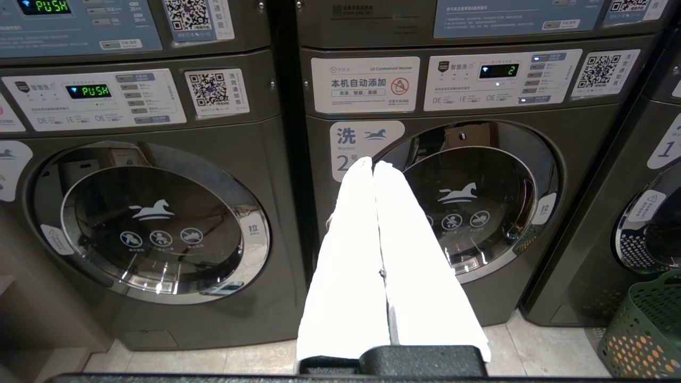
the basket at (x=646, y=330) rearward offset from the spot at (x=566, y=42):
337 mm
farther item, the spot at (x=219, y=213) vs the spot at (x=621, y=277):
the spot at (x=621, y=277)
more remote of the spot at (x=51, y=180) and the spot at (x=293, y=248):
the spot at (x=293, y=248)
